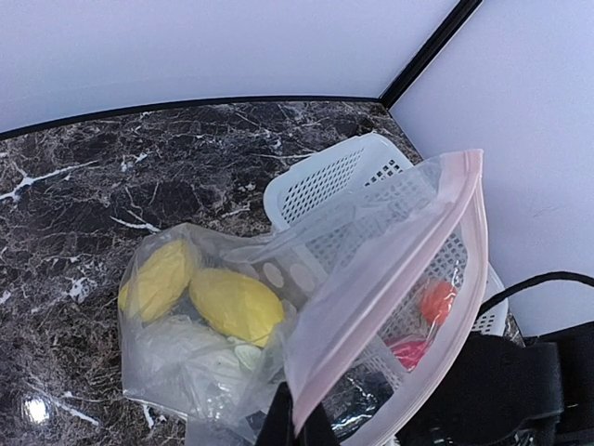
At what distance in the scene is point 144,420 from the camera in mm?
251

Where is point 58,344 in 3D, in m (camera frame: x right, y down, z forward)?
(-0.233, 0.121, 0.249)

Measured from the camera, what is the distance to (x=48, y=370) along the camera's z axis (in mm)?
231

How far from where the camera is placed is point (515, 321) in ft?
1.892

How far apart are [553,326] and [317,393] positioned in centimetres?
80.0

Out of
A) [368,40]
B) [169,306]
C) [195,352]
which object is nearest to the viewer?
[195,352]

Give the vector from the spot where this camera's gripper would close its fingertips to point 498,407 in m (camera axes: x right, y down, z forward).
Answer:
(0.097, 0.032, 0.018)

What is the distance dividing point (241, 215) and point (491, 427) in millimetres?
361

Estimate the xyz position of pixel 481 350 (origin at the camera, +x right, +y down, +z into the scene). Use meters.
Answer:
(0.097, 0.064, 0.132)

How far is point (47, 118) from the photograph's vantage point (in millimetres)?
360

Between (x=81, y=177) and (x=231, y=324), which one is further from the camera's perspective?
(x=81, y=177)

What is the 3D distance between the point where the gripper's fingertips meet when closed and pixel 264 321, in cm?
19.3

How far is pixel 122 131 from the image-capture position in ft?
1.303

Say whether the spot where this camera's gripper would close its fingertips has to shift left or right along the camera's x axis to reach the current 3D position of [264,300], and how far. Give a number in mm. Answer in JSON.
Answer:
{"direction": "left", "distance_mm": 25}

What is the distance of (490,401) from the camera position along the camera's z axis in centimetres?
11.5

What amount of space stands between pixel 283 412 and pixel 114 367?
10.89 inches

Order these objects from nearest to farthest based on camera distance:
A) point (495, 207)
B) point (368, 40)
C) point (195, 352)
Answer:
point (195, 352), point (368, 40), point (495, 207)

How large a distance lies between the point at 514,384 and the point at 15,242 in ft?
1.479

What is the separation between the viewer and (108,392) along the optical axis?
0.818ft

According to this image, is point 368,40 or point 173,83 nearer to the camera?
point 173,83

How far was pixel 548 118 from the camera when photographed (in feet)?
1.582

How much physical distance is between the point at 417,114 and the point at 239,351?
2.391 ft

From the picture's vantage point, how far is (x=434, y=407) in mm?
132

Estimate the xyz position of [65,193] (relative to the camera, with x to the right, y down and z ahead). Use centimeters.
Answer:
(-27.3, -3.7, 32.2)

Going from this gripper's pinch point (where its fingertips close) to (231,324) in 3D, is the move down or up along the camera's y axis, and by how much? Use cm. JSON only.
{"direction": "down", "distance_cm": 3.8}

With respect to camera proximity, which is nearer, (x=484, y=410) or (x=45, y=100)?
(x=484, y=410)

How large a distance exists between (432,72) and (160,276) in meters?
0.753
